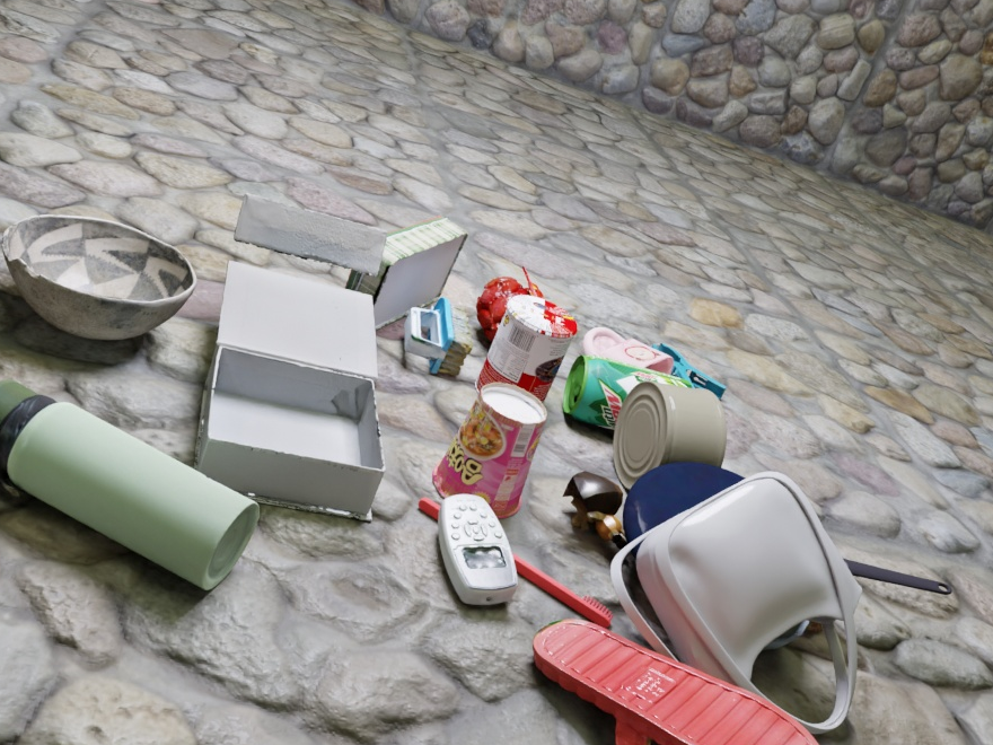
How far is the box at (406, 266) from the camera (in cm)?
129.9
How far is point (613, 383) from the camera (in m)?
1.22
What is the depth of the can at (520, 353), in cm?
122.2
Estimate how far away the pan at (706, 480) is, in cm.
103.8
